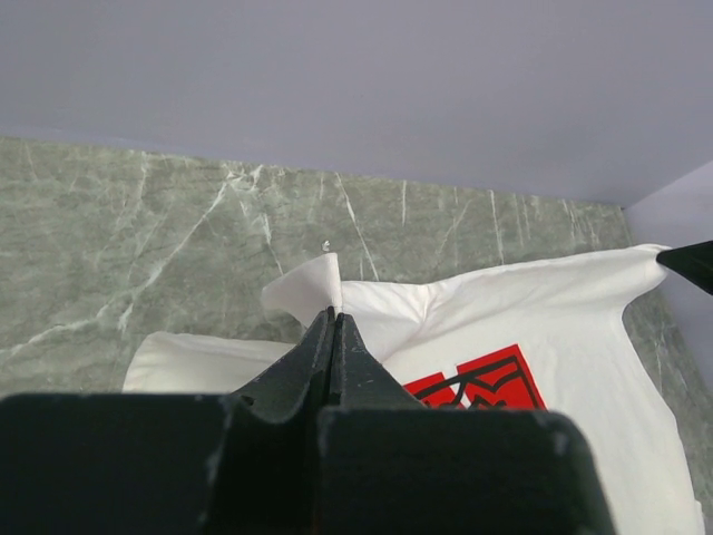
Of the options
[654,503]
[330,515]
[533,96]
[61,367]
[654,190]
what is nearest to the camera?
[330,515]

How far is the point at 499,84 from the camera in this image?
41.6cm

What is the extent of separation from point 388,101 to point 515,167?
24.4cm

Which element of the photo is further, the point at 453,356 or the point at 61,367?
the point at 453,356

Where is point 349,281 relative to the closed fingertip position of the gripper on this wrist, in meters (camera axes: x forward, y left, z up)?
(0.271, 0.000, 0.007)

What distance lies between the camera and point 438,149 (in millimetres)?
493

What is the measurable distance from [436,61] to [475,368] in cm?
29.9

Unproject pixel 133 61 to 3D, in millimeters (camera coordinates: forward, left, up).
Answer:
(308, 159, 149)

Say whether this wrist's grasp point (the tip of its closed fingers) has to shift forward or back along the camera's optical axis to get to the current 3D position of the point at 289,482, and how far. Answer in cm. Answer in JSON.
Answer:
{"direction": "back", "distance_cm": 9.2}

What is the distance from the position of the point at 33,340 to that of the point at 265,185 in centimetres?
22.9

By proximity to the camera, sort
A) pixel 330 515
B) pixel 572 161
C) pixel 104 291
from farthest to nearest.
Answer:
pixel 572 161, pixel 104 291, pixel 330 515

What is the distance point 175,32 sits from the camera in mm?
296

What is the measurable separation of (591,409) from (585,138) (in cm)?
33.2

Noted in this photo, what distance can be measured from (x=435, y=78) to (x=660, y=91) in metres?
0.29

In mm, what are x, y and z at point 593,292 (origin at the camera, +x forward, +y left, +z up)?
(556, -306, -28)

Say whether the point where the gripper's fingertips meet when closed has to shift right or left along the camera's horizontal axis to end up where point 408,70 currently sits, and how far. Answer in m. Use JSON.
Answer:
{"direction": "right", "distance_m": 0.052}

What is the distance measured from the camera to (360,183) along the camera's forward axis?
0.49 metres

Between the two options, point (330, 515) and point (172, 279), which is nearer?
point (330, 515)

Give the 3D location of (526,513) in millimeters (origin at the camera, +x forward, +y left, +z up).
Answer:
(29, -12, -16)

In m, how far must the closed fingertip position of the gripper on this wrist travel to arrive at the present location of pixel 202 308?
0.23

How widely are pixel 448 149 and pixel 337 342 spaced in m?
0.43

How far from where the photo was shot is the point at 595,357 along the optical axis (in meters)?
0.56

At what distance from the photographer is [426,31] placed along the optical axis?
0.34 meters

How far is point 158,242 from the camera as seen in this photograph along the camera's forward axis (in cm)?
35.5

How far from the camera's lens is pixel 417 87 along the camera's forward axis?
1.302 feet

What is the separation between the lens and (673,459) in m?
0.54

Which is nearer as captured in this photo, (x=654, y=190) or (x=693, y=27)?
(x=693, y=27)
